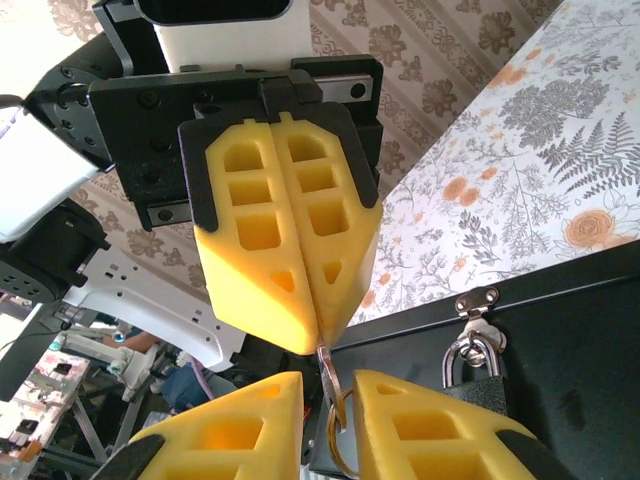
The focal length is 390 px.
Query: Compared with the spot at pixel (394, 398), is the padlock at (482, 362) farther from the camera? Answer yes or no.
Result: Yes
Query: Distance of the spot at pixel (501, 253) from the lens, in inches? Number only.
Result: 16.8
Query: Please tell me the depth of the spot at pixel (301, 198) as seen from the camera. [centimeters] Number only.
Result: 10.4
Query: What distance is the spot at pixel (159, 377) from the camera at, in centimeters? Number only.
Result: 129.3
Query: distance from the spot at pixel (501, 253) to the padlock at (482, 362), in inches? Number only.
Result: 11.6
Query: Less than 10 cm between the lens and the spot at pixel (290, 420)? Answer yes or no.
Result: Yes
